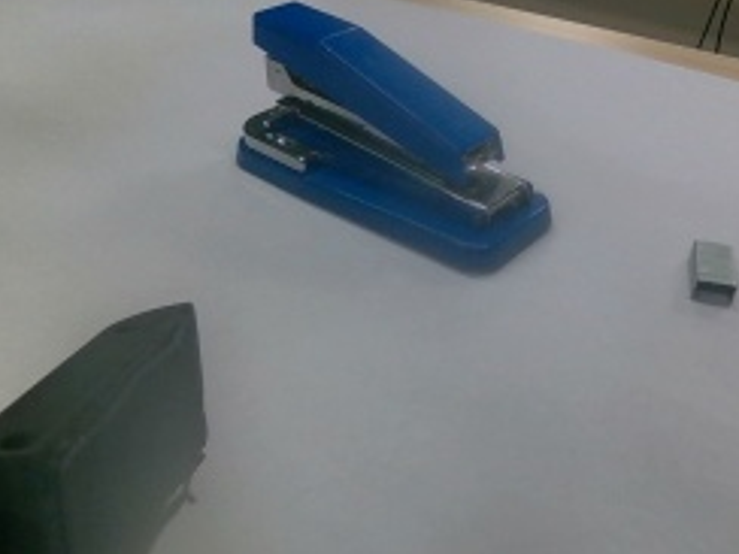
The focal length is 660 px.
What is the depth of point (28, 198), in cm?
26.0
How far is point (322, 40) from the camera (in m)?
0.244
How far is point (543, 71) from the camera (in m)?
0.368
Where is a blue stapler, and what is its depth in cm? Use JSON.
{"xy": [367, 143], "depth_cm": 24.9}
